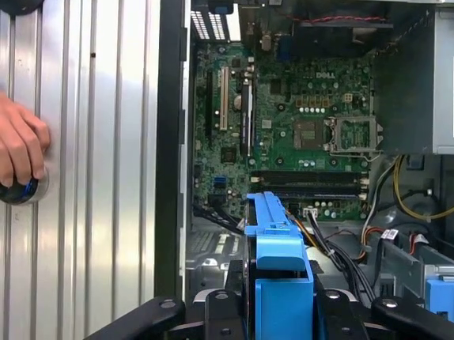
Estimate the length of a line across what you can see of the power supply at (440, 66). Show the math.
Physical span ≈ 14.0 cm
Opposite edges: (440, 7), (440, 153)
Span in the image = 153 − 7 = 146 px
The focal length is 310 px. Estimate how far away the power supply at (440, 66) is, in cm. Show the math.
Depth = focal length × physical span / span in the image = 310 × 14.0 / 146 = 29.7 cm
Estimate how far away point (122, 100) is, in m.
0.463
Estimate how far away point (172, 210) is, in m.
0.282
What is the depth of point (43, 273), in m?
0.457
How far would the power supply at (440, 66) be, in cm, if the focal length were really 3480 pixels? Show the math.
Depth = focal length × physical span / span in the image = 3480 × 14.0 / 146 = 333.7 cm
